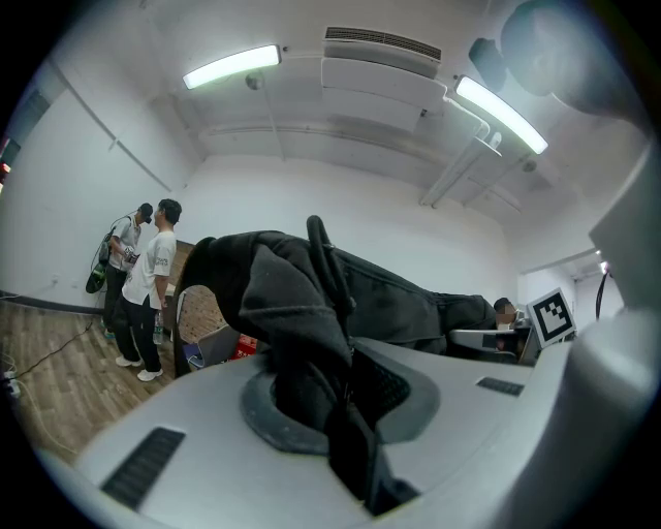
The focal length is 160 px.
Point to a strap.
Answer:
(326,265)

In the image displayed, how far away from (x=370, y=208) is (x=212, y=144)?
272.9cm

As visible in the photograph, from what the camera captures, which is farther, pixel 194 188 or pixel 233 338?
pixel 194 188

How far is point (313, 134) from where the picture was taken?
160.4 cm

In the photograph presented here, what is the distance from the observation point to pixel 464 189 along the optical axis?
66.68 inches

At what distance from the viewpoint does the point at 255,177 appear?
1.891 m

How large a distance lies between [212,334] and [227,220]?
1.441 metres

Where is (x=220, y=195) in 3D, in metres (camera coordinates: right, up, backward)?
(-1.567, 0.959, -1.818)

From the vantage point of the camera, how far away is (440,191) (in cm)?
160.9

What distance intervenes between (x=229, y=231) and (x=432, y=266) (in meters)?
2.514

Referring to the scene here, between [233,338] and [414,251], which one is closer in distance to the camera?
[233,338]

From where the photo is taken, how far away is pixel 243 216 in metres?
1.755

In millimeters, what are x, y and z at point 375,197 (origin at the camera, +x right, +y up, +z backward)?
(557, 846, -1870)

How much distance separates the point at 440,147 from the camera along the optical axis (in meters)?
1.341

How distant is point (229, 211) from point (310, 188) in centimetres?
109.7

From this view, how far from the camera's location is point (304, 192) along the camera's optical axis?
1.850m

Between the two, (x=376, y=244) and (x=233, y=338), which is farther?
(x=376, y=244)

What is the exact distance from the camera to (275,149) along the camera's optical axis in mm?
1875
